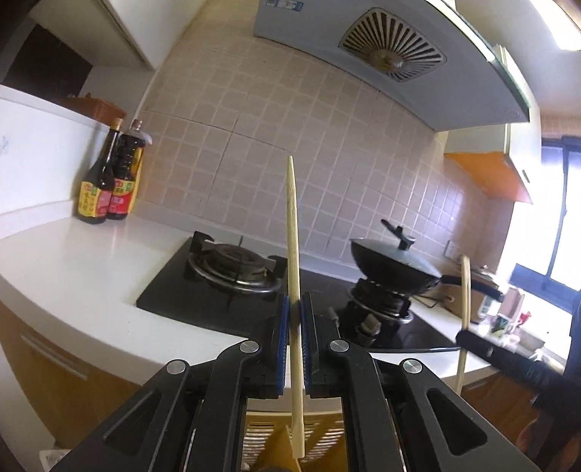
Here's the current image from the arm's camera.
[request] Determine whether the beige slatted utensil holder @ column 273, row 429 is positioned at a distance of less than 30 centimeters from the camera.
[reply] yep
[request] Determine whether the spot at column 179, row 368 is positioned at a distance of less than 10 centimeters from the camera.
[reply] yep
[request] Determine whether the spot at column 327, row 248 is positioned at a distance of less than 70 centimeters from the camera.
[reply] nope
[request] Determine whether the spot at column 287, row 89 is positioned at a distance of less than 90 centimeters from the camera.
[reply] yep
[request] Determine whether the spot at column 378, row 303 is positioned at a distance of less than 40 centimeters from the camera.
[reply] nope
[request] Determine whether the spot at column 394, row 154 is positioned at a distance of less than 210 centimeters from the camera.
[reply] yep
